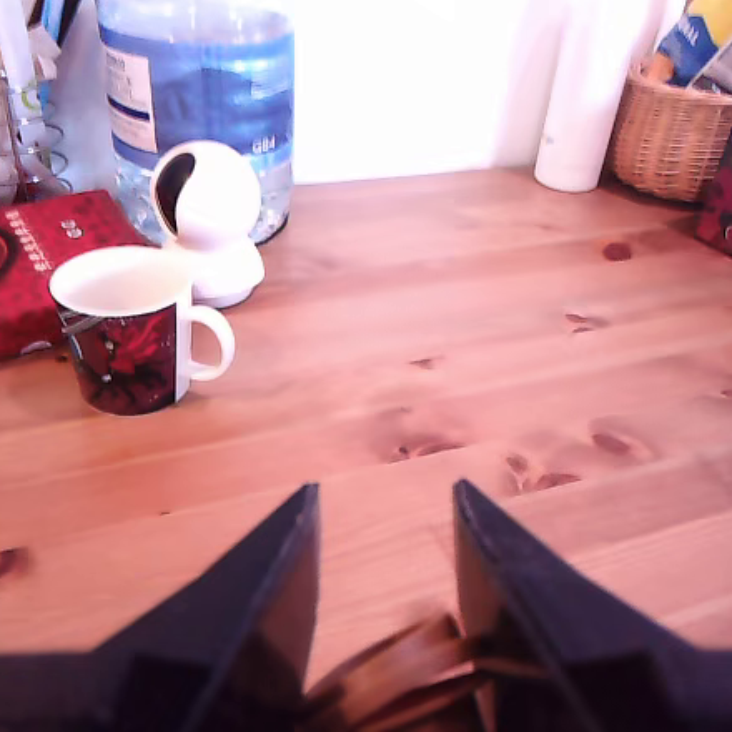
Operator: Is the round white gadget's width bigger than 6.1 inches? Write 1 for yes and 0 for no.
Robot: 0
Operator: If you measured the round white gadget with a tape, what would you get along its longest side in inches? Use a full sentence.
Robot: From one end to the other, the round white gadget is roughly 4.5 inches.
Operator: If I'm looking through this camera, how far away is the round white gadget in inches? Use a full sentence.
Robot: The range from the camera to the round white gadget is 20.0 inches.
